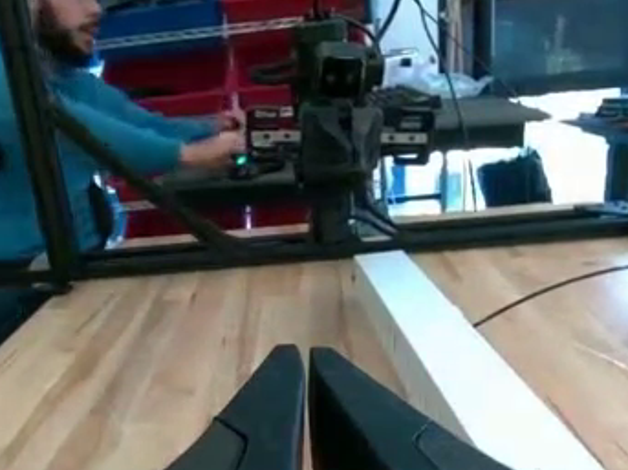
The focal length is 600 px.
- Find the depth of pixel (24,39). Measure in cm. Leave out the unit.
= 67.4
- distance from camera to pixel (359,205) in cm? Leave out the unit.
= 80.0
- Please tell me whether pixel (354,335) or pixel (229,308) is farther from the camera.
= pixel (229,308)
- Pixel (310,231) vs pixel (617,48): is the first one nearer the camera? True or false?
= True.
